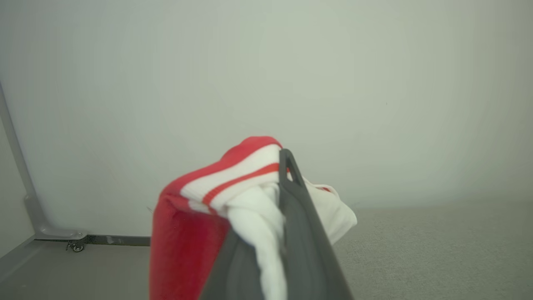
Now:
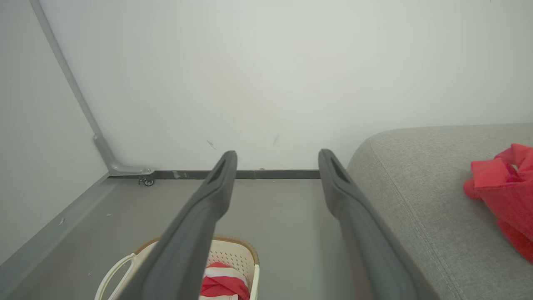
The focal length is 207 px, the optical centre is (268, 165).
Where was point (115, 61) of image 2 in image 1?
[62, 129]
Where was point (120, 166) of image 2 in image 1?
[49, 229]
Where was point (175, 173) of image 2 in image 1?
[109, 238]
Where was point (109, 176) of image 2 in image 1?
[34, 239]
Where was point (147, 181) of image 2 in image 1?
[76, 247]
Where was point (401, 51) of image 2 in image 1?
[313, 144]
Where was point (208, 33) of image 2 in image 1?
[155, 117]
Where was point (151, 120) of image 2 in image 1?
[90, 184]
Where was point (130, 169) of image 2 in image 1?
[59, 232]
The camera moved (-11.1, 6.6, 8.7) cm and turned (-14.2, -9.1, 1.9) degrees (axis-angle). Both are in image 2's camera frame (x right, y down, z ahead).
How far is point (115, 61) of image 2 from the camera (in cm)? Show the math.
In image 1: (62, 129)
Lens distortion: too large to triangulate
Estimated depth ~ 72.6 cm
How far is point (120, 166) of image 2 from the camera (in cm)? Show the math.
In image 1: (49, 229)
Lens distortion: too large to triangulate
Estimated depth ~ 94.8 cm
